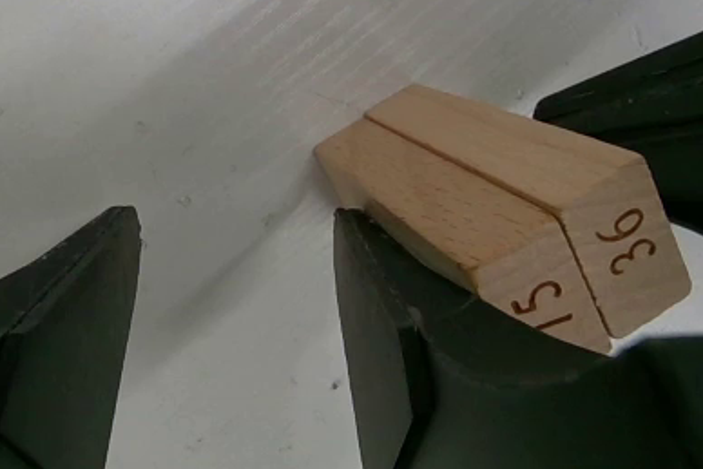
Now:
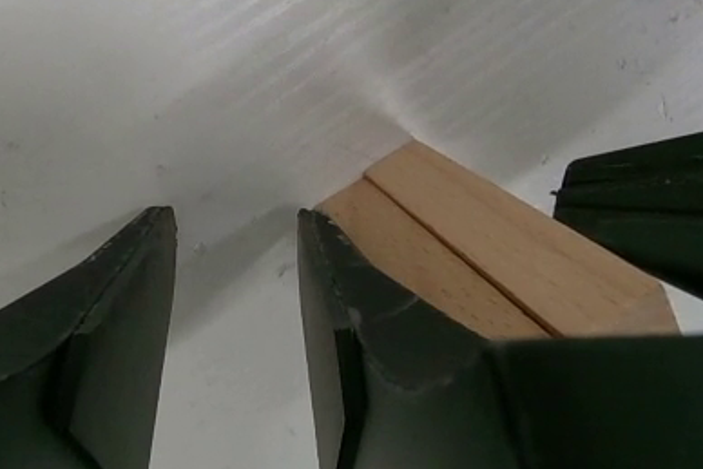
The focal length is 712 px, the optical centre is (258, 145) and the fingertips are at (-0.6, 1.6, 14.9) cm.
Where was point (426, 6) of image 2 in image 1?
out of view
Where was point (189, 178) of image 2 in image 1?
[168, 131]
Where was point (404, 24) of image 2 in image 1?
out of view
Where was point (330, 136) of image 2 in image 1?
[304, 84]
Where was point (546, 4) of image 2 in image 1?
out of view
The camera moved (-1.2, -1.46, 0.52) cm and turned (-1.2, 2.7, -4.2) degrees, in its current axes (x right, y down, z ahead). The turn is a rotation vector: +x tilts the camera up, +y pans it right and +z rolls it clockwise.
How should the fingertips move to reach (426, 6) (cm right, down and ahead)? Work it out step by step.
Same point in image 1: out of view, so can't triangulate
Depth ≈ 15.2 cm
Right of the camera = (x - centre x) · depth / focal length = (426 - 258) · 15.2 / 712 = 3.6 cm
Down from the camera = (y - centre y) · depth / focal length = (6 - 145) · 15.2 / 712 = -3.0 cm
From the fingertips = (right, down, depth) - fingertips = (3.6, -3.0, 15.2) - (-0.6, 1.6, 14.9) = (4.2, -4.6, 0.3) cm
Would closing now pinch that exact spot? no
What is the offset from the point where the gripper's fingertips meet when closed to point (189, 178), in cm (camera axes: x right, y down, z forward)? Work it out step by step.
Same point in image 1: (168, 131)
Lens distortion: small
Without the rotation = (168, 131) rotated by (1.2, -2.7, 4.2) degrees = (135, 108)
Disparity in y = 108 - 178 = -70 px
Pixels from centre = 108 - 145 = -37 px
Depth = (focal length · move down - pixels from centre · move ahead) / disparity = (712 · (-1.46) - (-37) · 0.52) / (-70) = (-1039.52 - (-19.24)) / (-70) = -1020.28 / (-70) = 14.6 cm
Right of the camera = (x - centre x) · depth / focal length = (189 - 258) · 14.6 / 712 = -1.4 cm
Down from the camera = (y - centre y) · depth / focal length = (178 - 145) · 14.6 / 712 = 0.7 cm
From the fingertips = (right, down, depth) - fingertips = (-1.4, 0.7, 14.6) - (-0.6, 1.6, 14.9) = (-0.8, -0.9, -0.3) cm
Would closing now pinch that exact spot? maybe
